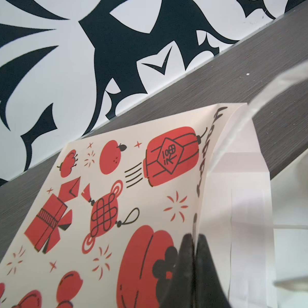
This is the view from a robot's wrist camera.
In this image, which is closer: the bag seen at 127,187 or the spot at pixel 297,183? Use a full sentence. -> Of the bag seen at 127,187 and the spot at pixel 297,183, the shallower in depth is the bag seen at 127,187.
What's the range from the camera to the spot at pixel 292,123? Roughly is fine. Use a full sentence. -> The estimated depth of the spot at pixel 292,123 from the camera is 28 centimetres.
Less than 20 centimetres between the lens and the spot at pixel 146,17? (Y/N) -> N
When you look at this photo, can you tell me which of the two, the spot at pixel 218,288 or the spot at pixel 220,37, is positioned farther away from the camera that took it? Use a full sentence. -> Of the two, the spot at pixel 218,288 and the spot at pixel 220,37, the farther is the spot at pixel 220,37.
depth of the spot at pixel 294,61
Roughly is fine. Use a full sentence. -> The range from the camera to the spot at pixel 294,61 is 34 centimetres.
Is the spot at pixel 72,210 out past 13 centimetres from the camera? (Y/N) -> Y
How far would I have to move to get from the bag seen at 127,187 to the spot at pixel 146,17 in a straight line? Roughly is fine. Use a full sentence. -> Taking depth into account, the bag seen at 127,187 and the spot at pixel 146,17 are 34 centimetres apart.
